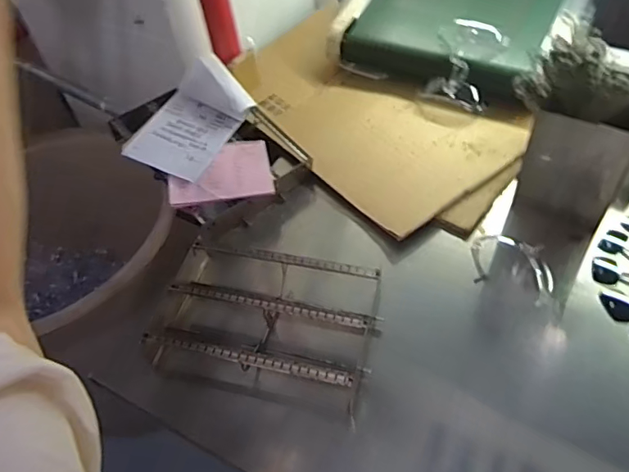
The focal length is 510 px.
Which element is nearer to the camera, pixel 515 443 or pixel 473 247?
pixel 473 247

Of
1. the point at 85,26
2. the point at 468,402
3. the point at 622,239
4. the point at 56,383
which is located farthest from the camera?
the point at 468,402

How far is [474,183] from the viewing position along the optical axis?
2.990 feet

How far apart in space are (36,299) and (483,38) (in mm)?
1305

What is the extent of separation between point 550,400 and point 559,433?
0.088 m

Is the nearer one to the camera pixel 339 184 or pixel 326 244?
pixel 339 184

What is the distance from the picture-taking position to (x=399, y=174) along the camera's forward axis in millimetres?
952

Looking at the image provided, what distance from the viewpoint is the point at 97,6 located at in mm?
1106

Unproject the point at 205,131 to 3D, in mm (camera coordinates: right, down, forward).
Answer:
(-204, -195, 954)

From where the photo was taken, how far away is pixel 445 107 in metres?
1.047

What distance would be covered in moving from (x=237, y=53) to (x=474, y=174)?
530mm

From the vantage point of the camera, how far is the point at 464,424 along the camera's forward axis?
131.5 cm

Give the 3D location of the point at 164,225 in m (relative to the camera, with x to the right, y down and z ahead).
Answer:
(-0.328, -0.022, 1.120)

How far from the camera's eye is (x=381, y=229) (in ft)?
2.890

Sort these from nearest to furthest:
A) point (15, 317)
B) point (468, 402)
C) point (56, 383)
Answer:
1. point (56, 383)
2. point (15, 317)
3. point (468, 402)

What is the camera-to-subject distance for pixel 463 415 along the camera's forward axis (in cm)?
134.1

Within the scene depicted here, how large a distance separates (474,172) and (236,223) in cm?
44.3

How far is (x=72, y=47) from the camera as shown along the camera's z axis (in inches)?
50.60

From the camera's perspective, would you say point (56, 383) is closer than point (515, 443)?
Yes

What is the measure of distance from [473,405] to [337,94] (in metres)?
0.866

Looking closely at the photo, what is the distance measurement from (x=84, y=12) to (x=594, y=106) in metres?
1.051

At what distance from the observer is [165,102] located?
38.37 inches

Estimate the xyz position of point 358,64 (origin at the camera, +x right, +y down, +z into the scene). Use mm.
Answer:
(100, -390, 1156)
